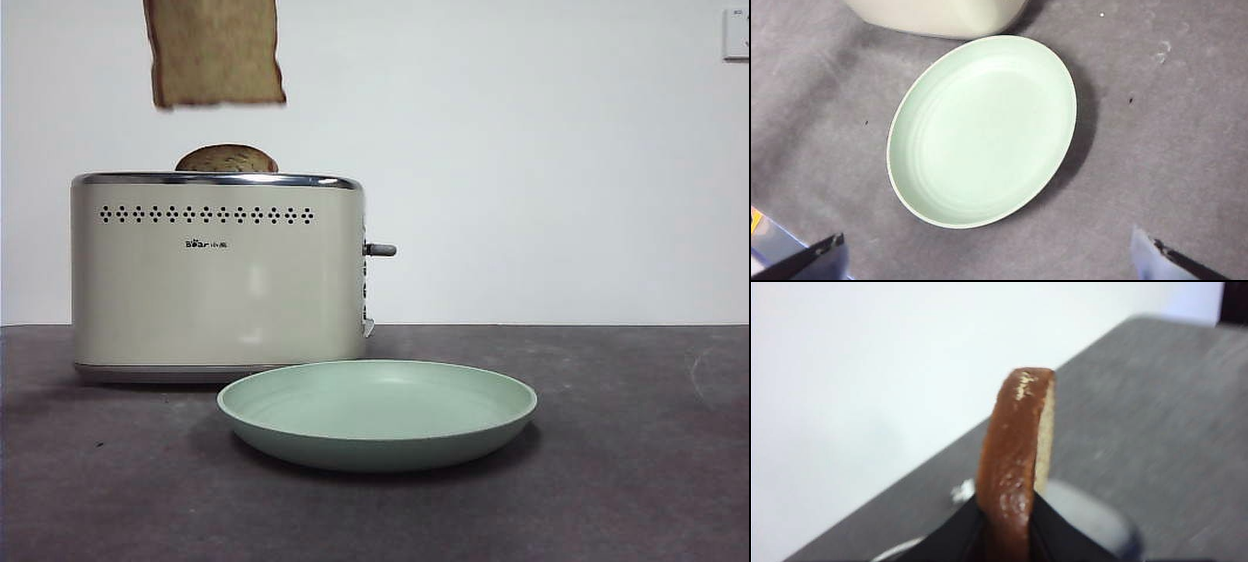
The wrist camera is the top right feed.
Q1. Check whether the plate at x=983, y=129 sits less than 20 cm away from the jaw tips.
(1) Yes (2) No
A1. (2)

